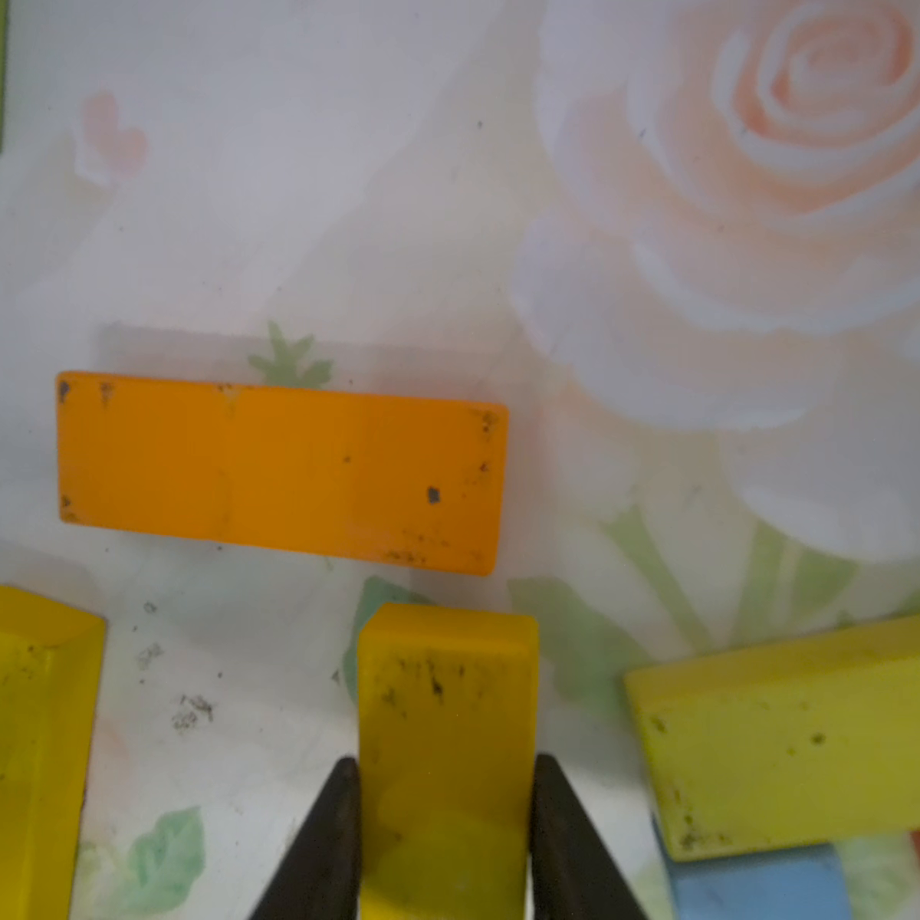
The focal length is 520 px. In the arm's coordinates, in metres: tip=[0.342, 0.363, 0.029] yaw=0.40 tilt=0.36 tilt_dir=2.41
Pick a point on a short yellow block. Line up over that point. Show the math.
Short yellow block: at (445, 700)
Where the gripper would land: (447, 770)
Offset right in the picture ~ 0.001 m
Offset up in the picture ~ 0.019 m
Picture right, in the arm's axes = (cos(yaw), sin(yaw)) = (cos(0.40), sin(0.40)) = (0.921, 0.389)
Picture up, in the arm's axes = (-sin(yaw), cos(yaw)) = (-0.389, 0.921)
Move = offset right * picture right + offset up * picture up = 0.001 * (0.921, 0.389) + 0.019 * (-0.389, 0.921) = (-0.006, 0.018) m
Goal = tip + move = (0.342, 0.363) + (-0.006, 0.018) = (0.336, 0.381) m
Distance to move = sqrt((-0.006)**2 + 0.018**2) = 0.019 m
Already lined up (within 0.02 m)? 0.019 < 0.02, so yes
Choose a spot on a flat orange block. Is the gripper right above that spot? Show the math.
Flat orange block: at (280, 471)
Where the gripper would land: (447, 770)
Offset right in the picture ~ -0.032 m
Offset up in the picture ~ 0.051 m
Picture right, in the arm's axes = (cos(yaw), sin(yaw)) = (cos(0.40), sin(0.40)) = (0.921, 0.389)
Picture up, in the arm's axes = (-sin(yaw), cos(yaw)) = (-0.389, 0.921)
Move = offset right * picture right + offset up * picture up = -0.032 * (0.921, 0.389) + 0.051 * (-0.389, 0.921) = (-0.049, 0.035) m
Goal = tip + move = (0.342, 0.363) + (-0.049, 0.035) = (0.293, 0.398) m
Distance to move = sqrt((-0.049)**2 + 0.035**2) = 0.060 m
Lined up (within 0.02 m)? 0.060 >= 0.02, so no
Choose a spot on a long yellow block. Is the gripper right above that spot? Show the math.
Long yellow block: at (6, 741)
Where the gripper would land: (447, 770)
Offset right in the picture ~ -0.096 m
Offset up in the picture ~ -0.005 m (measured in the arm's xy plane; from this camera angle, the point appears above the landing spot)
Picture right, in the arm's axes = (cos(yaw), sin(yaw)) = (cos(0.40), sin(0.40)) = (0.921, 0.389)
Picture up, in the arm's axes = (-sin(yaw), cos(yaw)) = (-0.389, 0.921)
Move = offset right * picture right + offset up * picture up = -0.096 * (0.921, 0.389) + (-0.005) * (-0.389, 0.921) = (-0.086, -0.042) m
Goal = tip + move = (0.342, 0.363) + (-0.086, -0.042) = (0.256, 0.321) m
Distance to move = sqrt((-0.086)**2 + (-0.042)**2) = 0.096 m
Lined up (within 0.02 m)? 0.096 >= 0.02, so no
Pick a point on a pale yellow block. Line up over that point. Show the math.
Pale yellow block: at (915, 700)
Where the gripper would land: (447, 770)
Offset right in the picture ~ 0.077 m
Offset up in the picture ~ 0.018 m
Picture right, in the arm's axes = (cos(yaw), sin(yaw)) = (cos(0.40), sin(0.40)) = (0.921, 0.389)
Picture up, in the arm's axes = (-sin(yaw), cos(yaw)) = (-0.389, 0.921)
Move = offset right * picture right + offset up * picture up = 0.077 * (0.921, 0.389) + 0.018 * (-0.389, 0.921) = (0.064, 0.047) m
Goal = tip + move = (0.342, 0.363) + (0.064, 0.047) = (0.406, 0.410) m
Distance to move = sqrt(0.064**2 + 0.047**2) = 0.079 m
Already lined up (within 0.02 m)? 0.079 >= 0.02, so no
